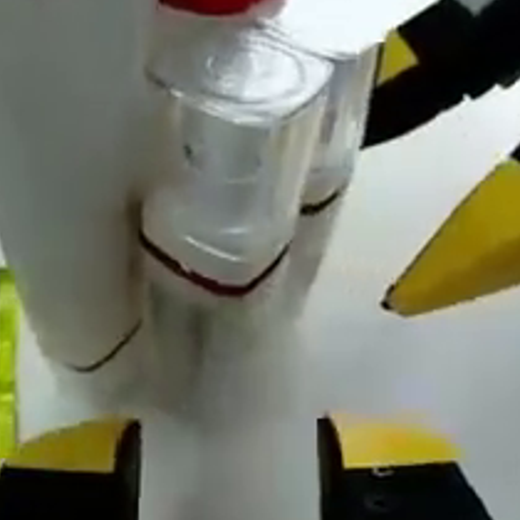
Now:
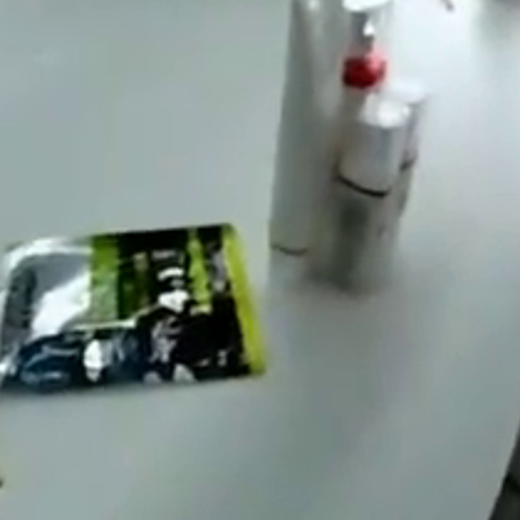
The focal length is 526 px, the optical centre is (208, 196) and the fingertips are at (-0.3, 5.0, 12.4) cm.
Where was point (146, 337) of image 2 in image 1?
out of view
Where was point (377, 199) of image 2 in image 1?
[230, 294]
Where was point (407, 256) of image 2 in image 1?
[316, 355]
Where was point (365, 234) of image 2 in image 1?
[216, 346]
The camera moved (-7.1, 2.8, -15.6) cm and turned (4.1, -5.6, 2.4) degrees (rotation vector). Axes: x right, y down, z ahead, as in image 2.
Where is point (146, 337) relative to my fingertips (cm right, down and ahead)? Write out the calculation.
Same point in image 1: out of view, so can't triangulate
Depth by eye: about 28.7 cm
Right of the camera: about -3.5 cm
Down from the camera: about 7.9 cm
Offset = (right, down, depth) - fingertips = (-3.5, 7.9, 28.7) - (-0.3, 5.0, 12.4) = (-3.2, 2.9, 16.3) cm
Between the fingers? no
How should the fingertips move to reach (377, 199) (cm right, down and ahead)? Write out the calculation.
Same point in image 1: (230, 294)
Lens distortion: small
Without the rotation = (230, 294) rotated by (-4.1, 5.6, -2.4) degrees = (288, 333)
Disparity in y = 333 - 199 = 134 px
Pixels from centre = 333 - 196 = 137 px
Depth = (focal length * move down - pixels from centre * move ahead) / disparity = (526 * 2.8 - 137 * (-15.6)) / 134 = (1472.8 - (-2137.2)) / 134 = 3610 / 134 = 26.9 cm
Right of the camera: about 8.9 cm
Down from the camera: about 0.2 cm
Offset = (right, down, depth) - fingertips = (8.9, 0.2, 26.9) - (-0.3, 5.0, 12.4) = (9.2, -4.8, 14.5) cm
Between the fingers? no
